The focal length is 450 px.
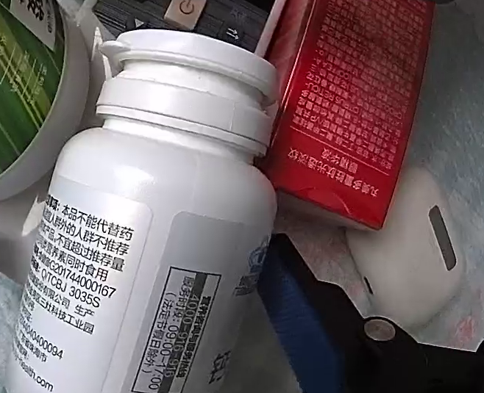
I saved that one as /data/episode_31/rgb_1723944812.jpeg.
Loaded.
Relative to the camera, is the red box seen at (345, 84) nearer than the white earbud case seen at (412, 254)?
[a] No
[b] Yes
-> b
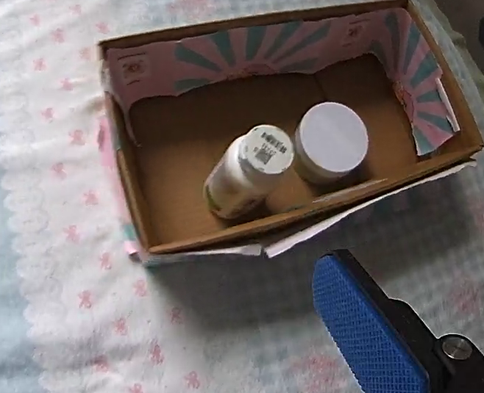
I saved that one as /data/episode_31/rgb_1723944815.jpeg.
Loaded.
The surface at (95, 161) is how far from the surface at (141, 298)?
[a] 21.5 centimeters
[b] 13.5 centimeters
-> b
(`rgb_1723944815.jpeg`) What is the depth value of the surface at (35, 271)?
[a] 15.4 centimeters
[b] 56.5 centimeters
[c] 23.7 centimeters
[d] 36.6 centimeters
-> d
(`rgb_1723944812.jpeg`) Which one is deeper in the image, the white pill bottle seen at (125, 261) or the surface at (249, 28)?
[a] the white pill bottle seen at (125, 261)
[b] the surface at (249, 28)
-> b
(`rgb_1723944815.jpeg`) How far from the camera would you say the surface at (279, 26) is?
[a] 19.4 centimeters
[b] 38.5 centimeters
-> b
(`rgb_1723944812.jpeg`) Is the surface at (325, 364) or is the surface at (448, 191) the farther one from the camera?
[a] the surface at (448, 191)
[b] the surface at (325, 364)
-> a
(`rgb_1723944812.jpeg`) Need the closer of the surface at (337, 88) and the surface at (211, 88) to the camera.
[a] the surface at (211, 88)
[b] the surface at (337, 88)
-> a
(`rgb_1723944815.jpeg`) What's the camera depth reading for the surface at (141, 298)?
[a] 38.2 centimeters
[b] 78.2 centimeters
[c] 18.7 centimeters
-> a
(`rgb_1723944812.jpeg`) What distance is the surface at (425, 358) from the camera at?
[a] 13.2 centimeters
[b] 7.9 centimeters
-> b
